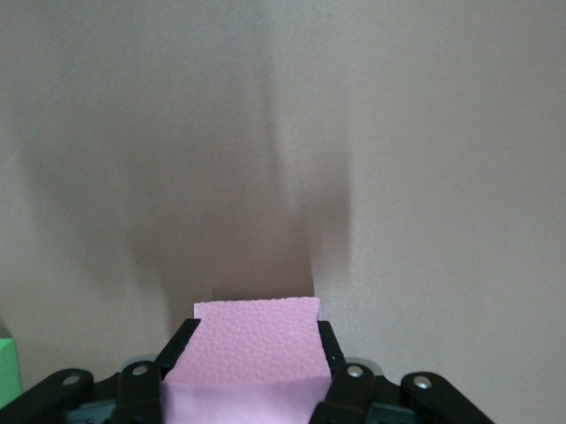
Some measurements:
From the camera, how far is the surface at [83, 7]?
Looks like 0.145 m.
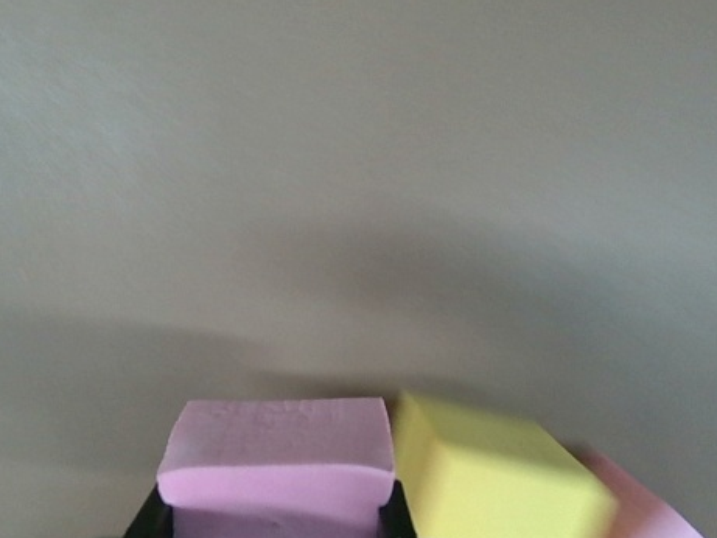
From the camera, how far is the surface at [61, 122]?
Looks like 0.229 m.
